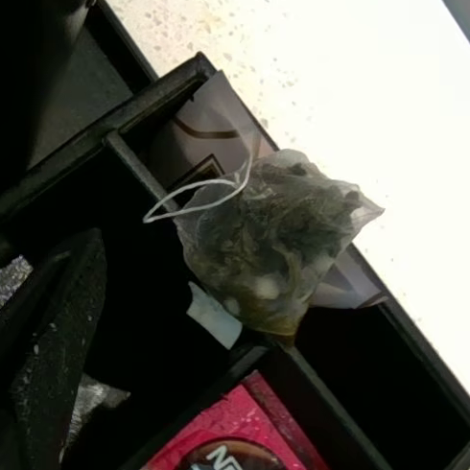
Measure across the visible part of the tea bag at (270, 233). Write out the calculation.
True span ≈ 4.5 cm
Edge pixels: (199, 182), (326, 274)
Span in the image = √((326 − 199)² + (274 − 182)²) = 157 px
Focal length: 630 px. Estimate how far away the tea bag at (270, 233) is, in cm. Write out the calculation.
Depth = focal length × true span ÷ span in the image = 630 × 4.5 ÷ 157 = 18.1 cm
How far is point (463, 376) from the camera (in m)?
0.35
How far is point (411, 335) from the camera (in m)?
0.22
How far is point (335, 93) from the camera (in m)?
0.35
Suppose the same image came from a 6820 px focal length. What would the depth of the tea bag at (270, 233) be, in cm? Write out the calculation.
Depth = focal length × true span ÷ span in the image = 6820 × 4.5 ÷ 157 = 195.5 cm
